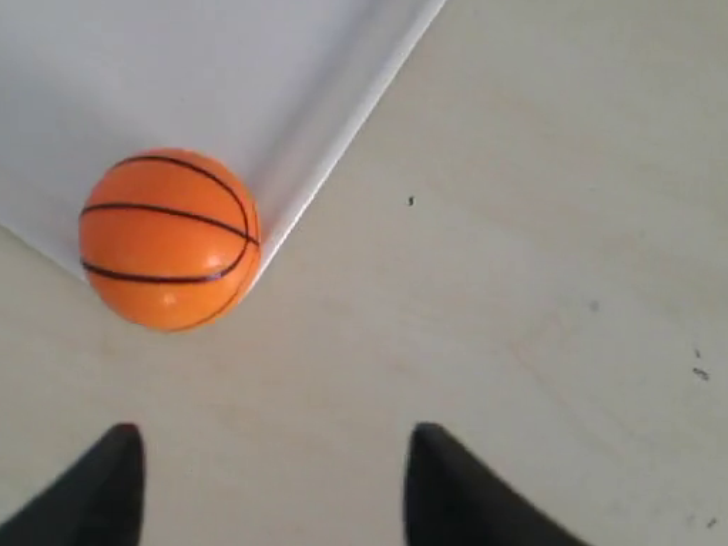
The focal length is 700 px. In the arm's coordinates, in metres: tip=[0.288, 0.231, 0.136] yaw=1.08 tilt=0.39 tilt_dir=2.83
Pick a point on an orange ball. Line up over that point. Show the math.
Orange ball: pixel (171, 231)
Spot straight below the gripper: (300, 383)
Error right in the picture ≈ -0.037 m
Error up in the picture ≈ 0.050 m
Picture right, in the arm's axes = (cos(yaw), sin(yaw)) = (cos(1.08), sin(1.08)) = (0.471, 0.882)
Picture up, in the arm's axes = (-sin(yaw), cos(yaw)) = (-0.882, 0.471)
Move = error right × picture right + error up × picture up = -0.037 × (0.471, 0.882) + 0.050 × (-0.882, 0.471) = (-0.062, -0.009) m
Target = tip + move = (0.288, 0.231) + (-0.062, -0.009) = (0.226, 0.222) m
Length of the move = √((-0.062)² + (-0.009)²) = 0.063 m
Already lined up (within 0.02 m)? 0.063 ≥ 0.02, so no
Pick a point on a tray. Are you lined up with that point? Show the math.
Tray: pixel (13, 86)
Spot straight below the gripper: (300, 383)
Error right in the picture ≈ -0.112 m
Error up in the picture ≈ 0.112 m
Picture right, in the arm's axes = (cos(yaw), sin(yaw)) = (cos(1.08), sin(1.08)) = (0.471, 0.882)
Picture up, in the arm's axes = (-sin(yaw), cos(yaw)) = (-0.882, 0.471)
Move = error right × picture right + error up × picture up = -0.112 × (0.471, 0.882) + 0.112 × (-0.882, 0.471) = (-0.152, -0.046) m
Target = tip + move = (0.288, 0.231) + (-0.152, -0.046) = (0.136, 0.185) m
Length of the move = √((-0.152)² + (-0.046)²) = 0.159 m
Lined up (within 0.02 m)? 0.159 ≥ 0.02, so no
